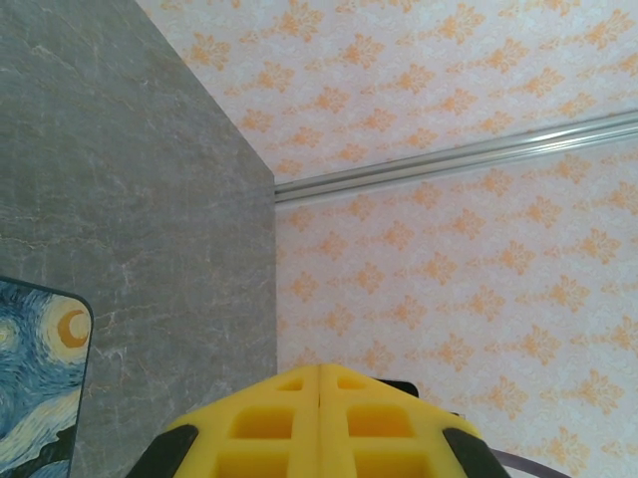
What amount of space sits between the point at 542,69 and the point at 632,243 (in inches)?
11.91

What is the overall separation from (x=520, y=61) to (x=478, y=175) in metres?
0.22

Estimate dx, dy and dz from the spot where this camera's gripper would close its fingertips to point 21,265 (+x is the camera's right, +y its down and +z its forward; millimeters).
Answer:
(-196, -18, 164)

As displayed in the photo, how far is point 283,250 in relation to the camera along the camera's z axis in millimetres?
784

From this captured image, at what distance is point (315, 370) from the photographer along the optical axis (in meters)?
0.09

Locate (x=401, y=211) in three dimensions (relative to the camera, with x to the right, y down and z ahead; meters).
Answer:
(0.163, -0.053, 0.736)

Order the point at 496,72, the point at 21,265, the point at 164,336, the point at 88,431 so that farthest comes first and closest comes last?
the point at 496,72 → the point at 164,336 → the point at 88,431 → the point at 21,265

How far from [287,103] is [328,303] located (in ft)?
1.15

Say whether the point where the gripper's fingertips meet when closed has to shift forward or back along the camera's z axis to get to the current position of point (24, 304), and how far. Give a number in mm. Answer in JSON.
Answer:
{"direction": "forward", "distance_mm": 87}

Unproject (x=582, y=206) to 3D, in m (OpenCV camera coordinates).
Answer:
(0.444, -0.055, 0.642)

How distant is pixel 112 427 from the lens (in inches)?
12.08

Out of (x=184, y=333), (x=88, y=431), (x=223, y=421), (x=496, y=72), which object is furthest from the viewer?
(x=496, y=72)

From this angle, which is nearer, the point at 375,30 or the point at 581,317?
the point at 375,30

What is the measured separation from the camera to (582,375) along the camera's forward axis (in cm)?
55.8

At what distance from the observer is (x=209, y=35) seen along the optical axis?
478mm

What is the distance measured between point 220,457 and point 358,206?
722 millimetres

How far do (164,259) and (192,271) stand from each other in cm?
5.0

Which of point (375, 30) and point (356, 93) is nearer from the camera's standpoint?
point (375, 30)

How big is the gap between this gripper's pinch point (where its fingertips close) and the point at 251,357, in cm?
48.9

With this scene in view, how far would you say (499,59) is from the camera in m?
0.54

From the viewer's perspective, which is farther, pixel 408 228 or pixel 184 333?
pixel 408 228

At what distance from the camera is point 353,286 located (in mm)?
712

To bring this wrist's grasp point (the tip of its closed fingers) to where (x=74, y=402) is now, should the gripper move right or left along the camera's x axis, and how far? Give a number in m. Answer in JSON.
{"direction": "left", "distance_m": 0.123}

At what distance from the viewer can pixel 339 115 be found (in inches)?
24.65

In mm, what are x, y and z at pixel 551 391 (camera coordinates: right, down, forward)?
(344, 220, 562)

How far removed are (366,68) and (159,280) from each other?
0.39m

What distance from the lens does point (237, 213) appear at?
0.59 meters
